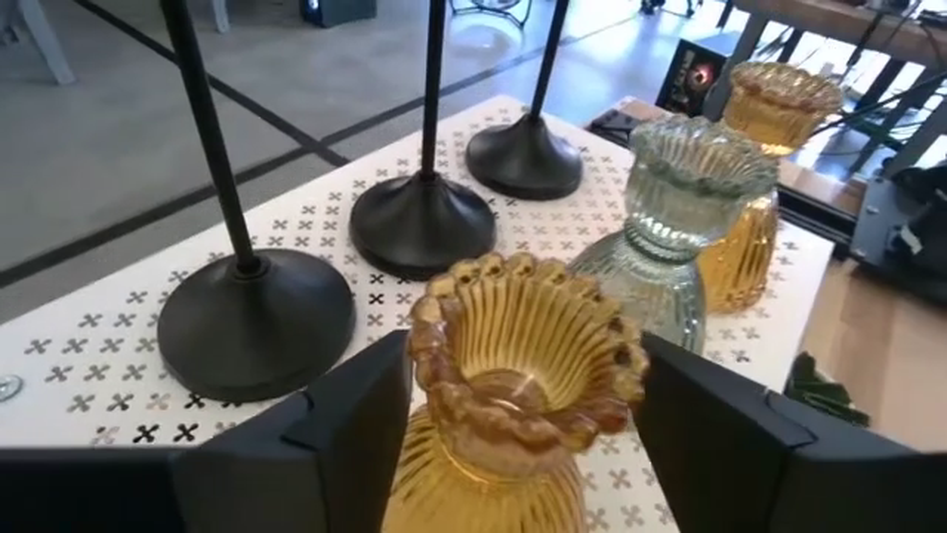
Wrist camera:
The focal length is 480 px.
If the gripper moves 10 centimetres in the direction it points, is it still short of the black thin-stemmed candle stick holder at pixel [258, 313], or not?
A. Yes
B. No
B
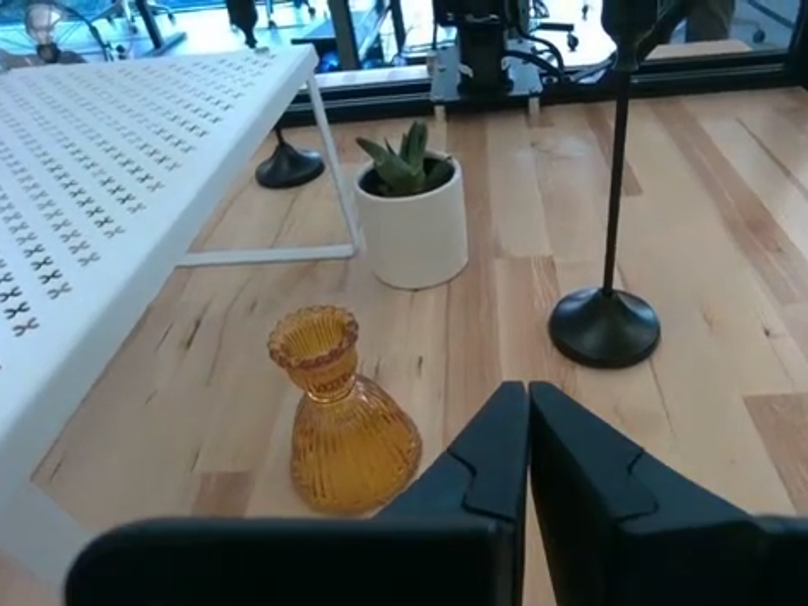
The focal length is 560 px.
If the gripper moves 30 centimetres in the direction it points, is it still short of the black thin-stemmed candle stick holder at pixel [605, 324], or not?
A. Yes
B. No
B
